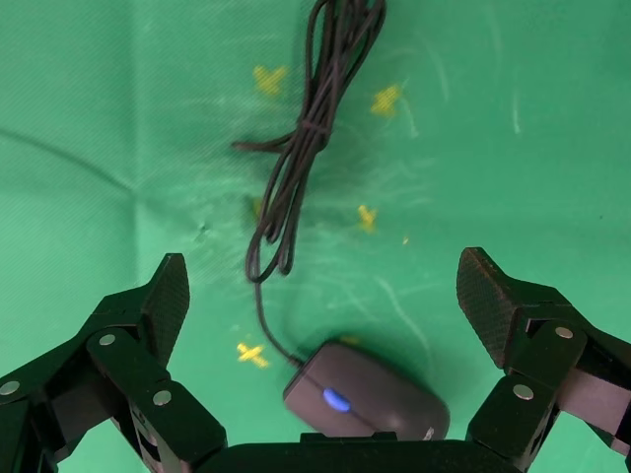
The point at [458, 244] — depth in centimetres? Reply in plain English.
The camera is separated from the point at [458, 244] by 23.4cm.

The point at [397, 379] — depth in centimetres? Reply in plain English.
The camera is separated from the point at [397, 379] by 23.8cm.

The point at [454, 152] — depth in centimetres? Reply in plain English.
The camera is separated from the point at [454, 152] by 21.3cm.

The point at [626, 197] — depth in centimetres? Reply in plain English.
The camera is separated from the point at [626, 197] by 24.9cm.

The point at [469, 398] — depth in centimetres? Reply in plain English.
The camera is separated from the point at [469, 398] by 27.8cm.

